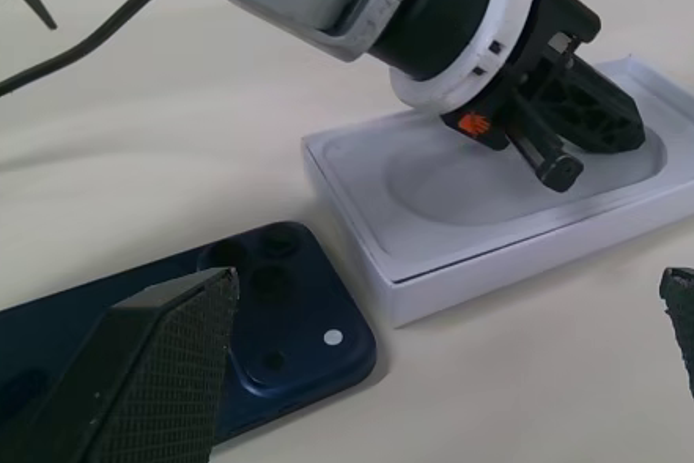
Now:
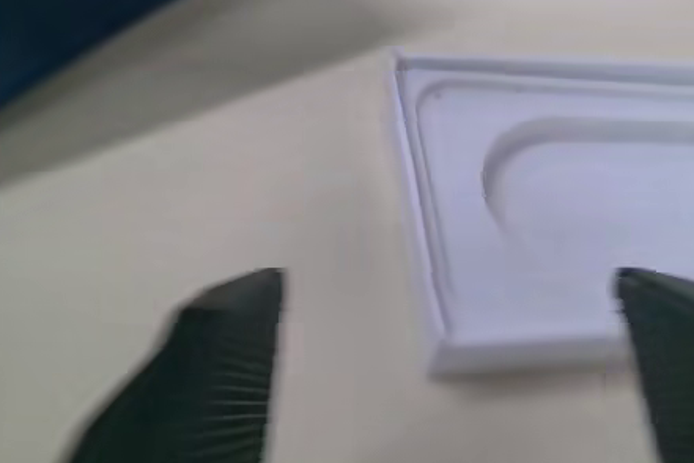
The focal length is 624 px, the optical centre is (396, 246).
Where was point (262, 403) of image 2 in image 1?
on the gripper
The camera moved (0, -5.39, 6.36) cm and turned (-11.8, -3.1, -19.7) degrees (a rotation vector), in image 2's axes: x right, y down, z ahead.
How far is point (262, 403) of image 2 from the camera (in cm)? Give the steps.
Match in image 1: it moves with the camera, so can't triangulate
Depth ≈ 8.6 cm
